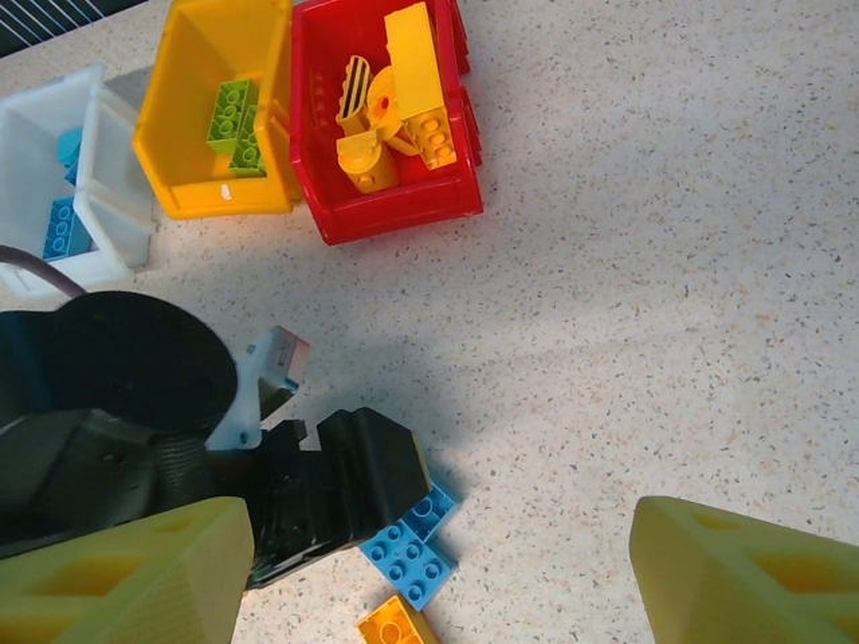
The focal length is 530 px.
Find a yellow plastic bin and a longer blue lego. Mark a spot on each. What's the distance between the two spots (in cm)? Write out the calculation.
Yellow plastic bin: at (216, 40), depth ≈ 46.3 cm
Longer blue lego: at (412, 564), depth ≈ 31.7 cm
Offset across the image ≈ 43.7 cm
Depth offset = 46.3 − 31.7 = 14.6 cm
Total distance = √(offset across the image² + depth offset²) = √(43.7² + 14.6²) = 46.1 cm
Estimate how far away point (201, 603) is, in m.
0.075
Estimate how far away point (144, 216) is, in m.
0.472
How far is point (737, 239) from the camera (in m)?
0.333
